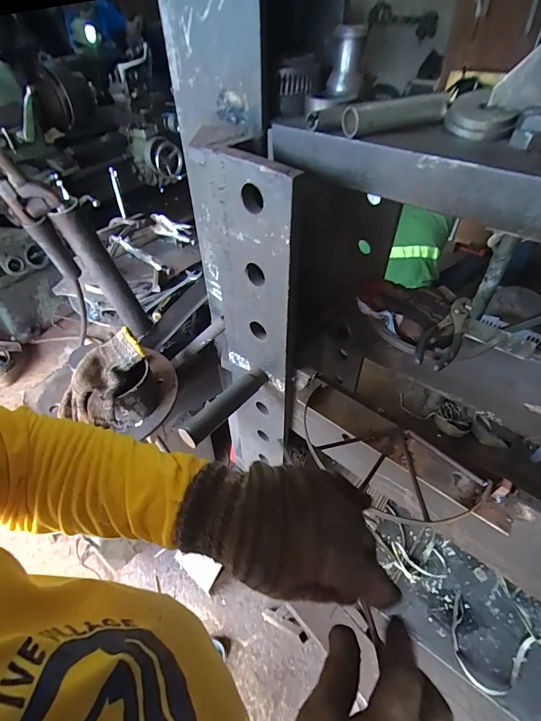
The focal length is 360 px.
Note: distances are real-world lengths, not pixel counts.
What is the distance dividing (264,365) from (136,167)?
2.051m

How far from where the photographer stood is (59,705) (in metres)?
0.184

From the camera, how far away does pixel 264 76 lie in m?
0.383

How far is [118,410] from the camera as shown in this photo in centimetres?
56.2

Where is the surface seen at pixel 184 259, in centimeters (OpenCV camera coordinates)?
(-26.7, -31.3, 111.1)

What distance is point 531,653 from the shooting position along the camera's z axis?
747 mm

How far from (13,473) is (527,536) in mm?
536

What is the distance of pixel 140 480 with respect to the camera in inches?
11.25

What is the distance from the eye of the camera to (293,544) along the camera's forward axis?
0.844ft

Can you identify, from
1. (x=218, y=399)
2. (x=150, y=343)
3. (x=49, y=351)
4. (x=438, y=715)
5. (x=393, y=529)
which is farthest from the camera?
(x=49, y=351)

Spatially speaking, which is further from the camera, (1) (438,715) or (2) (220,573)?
(2) (220,573)

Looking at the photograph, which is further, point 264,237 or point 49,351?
point 49,351

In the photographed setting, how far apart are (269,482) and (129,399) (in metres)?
0.355

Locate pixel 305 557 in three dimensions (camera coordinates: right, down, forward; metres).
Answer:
(0.025, 0.140, 0.255)

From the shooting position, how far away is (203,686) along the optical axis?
0.932 ft

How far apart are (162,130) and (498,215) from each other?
84.52 inches

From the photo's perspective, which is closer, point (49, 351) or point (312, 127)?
point (312, 127)

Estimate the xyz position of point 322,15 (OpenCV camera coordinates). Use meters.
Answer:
(0.069, -0.455, 0.474)

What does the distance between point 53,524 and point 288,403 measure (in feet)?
1.213

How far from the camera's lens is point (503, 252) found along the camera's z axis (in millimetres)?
1037

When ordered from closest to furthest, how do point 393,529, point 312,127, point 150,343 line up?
point 312,127 < point 150,343 < point 393,529

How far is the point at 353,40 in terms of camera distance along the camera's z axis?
0.407 metres

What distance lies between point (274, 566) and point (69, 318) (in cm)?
218.1
